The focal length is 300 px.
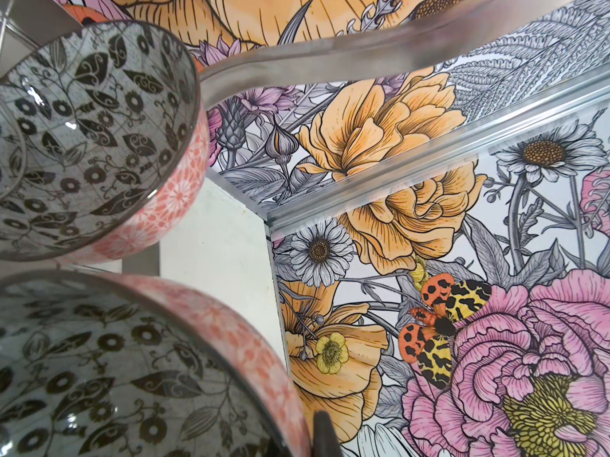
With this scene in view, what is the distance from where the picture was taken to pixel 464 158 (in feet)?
1.589

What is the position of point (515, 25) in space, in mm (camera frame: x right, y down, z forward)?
(96, -86, 146)

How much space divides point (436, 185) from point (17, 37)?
1.618 feet

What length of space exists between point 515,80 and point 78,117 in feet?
1.609

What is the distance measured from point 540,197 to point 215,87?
45.8 cm

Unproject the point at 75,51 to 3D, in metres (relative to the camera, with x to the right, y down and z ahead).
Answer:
(-0.117, -0.084, 0.161)

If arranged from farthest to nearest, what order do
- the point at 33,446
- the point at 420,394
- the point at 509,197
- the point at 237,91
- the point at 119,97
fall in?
the point at 509,197
the point at 420,394
the point at 237,91
the point at 119,97
the point at 33,446

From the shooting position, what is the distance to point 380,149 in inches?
18.98

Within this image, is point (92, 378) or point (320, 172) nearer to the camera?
point (92, 378)

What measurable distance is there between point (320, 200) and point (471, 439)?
39.6 centimetres

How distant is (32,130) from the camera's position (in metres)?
0.161

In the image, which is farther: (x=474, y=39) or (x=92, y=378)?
(x=474, y=39)

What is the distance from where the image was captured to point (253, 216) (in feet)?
1.520

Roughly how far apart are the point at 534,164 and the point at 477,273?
0.568 feet

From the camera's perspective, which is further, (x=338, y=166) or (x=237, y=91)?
(x=338, y=166)

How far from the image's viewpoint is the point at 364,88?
377 mm

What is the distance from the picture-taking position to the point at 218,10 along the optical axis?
0.274m

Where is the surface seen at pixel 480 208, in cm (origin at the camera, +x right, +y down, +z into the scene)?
(26.6, -2.6, 46.0)

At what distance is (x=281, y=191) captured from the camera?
528 mm

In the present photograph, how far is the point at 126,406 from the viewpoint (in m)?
0.117

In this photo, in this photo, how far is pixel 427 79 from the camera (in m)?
0.387

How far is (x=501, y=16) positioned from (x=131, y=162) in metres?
0.201

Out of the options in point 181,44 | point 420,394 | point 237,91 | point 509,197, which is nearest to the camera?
point 181,44
